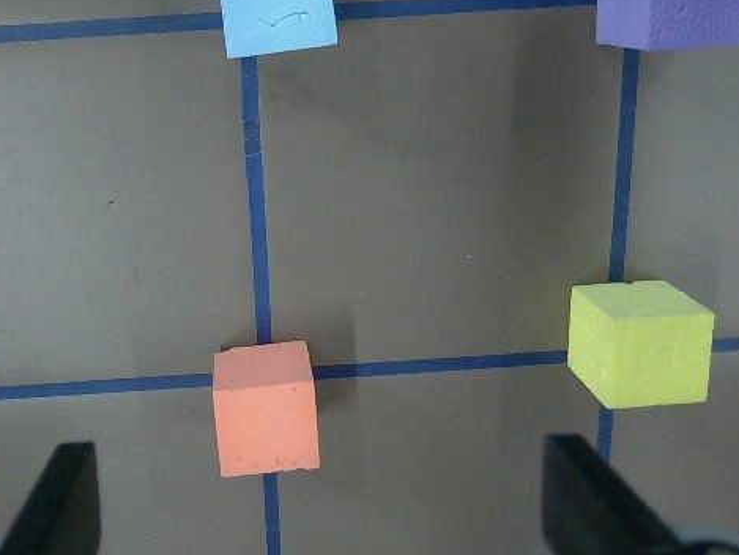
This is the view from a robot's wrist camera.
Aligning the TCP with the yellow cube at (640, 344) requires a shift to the right.
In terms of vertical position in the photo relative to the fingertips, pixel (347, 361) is further up.
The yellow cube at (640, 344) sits 43.2 cm from the camera.
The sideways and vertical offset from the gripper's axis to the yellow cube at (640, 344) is 21.2 cm right and 5.8 cm down.
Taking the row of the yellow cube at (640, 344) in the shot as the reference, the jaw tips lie below it.
